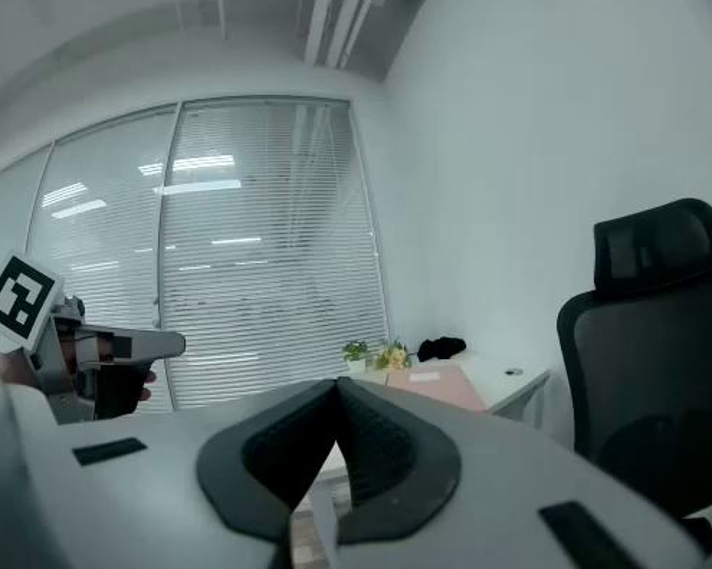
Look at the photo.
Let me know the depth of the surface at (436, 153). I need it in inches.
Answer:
approximately 38.5 in
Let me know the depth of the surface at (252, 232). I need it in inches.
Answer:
approximately 37.6 in
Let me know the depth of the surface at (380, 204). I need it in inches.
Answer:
approximately 45.2 in
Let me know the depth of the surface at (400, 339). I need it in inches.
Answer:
approximately 43.1 in
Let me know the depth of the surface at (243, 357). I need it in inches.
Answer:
approximately 35.0 in
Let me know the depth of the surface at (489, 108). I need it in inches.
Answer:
approximately 25.0 in
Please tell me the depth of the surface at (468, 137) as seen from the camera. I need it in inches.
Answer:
approximately 30.6 in
